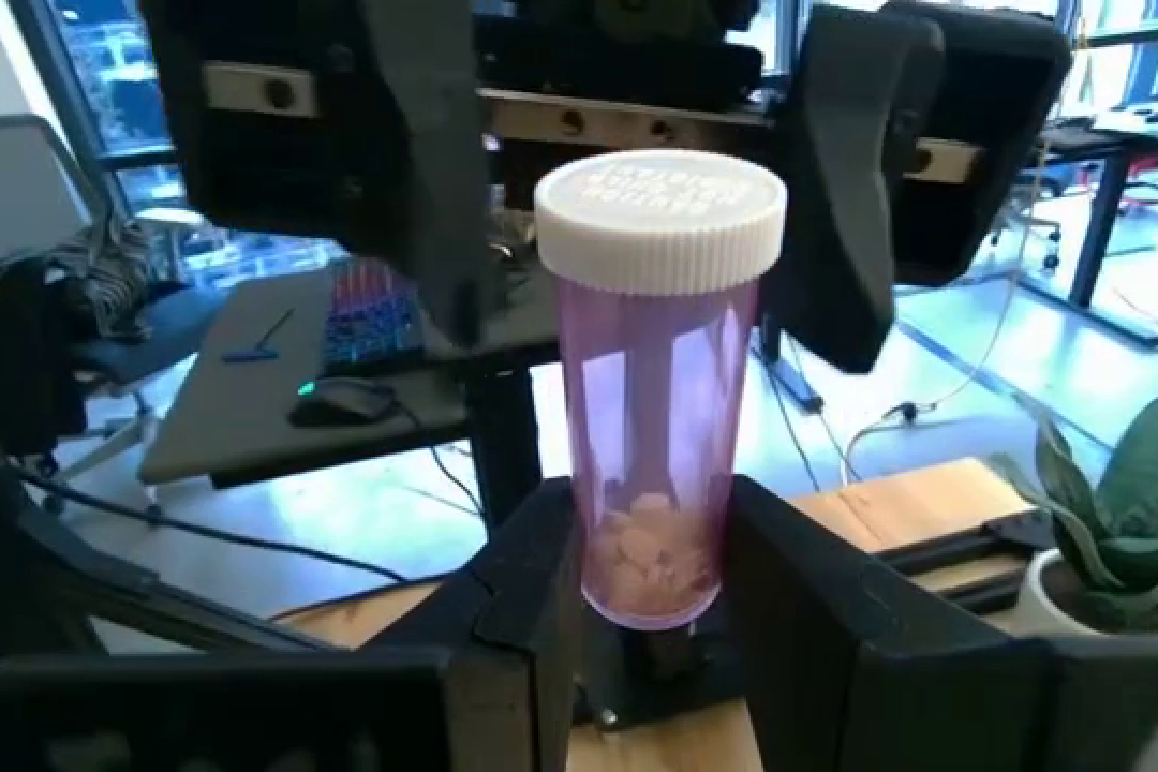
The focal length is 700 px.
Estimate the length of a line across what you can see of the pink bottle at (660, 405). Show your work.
Real size: about 6.7 cm
Edges: (660, 151), (660, 629)
Apparent size = 629 - 151 = 478 px
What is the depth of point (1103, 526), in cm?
42.7
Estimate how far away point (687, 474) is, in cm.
8.8
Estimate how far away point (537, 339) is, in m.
0.769
